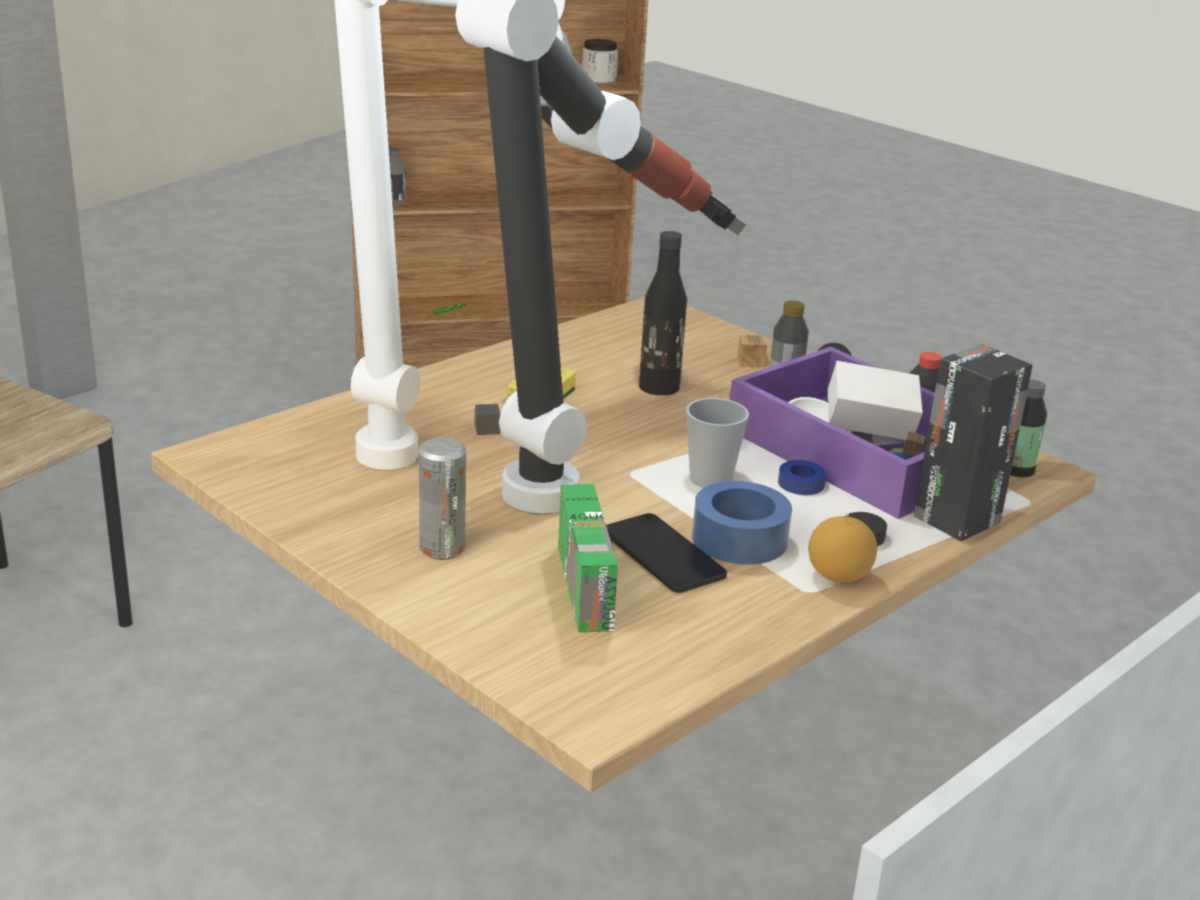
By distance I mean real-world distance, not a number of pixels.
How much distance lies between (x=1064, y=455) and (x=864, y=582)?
2.458m

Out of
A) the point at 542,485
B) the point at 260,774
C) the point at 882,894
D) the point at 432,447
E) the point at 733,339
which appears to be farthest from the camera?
the point at 260,774

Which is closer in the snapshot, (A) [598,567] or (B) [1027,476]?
(A) [598,567]

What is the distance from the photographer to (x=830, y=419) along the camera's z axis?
191.2cm

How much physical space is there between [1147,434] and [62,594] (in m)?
2.850

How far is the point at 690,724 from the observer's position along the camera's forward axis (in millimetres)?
1470

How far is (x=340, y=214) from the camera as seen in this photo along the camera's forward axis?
212.80 inches

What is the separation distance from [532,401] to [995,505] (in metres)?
0.579

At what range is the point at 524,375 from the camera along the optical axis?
1.721m

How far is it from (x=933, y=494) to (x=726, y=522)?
28.0cm

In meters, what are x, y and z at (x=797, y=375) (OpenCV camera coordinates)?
(0.276, -0.104, 2.065)

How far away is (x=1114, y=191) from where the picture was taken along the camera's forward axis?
617.6cm

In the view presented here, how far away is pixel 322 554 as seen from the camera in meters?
1.687

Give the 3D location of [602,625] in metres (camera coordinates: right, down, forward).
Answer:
(0.003, 0.187, 1.574)

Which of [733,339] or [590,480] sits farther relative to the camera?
[733,339]

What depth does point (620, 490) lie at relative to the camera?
1.858 meters

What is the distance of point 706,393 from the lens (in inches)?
83.75
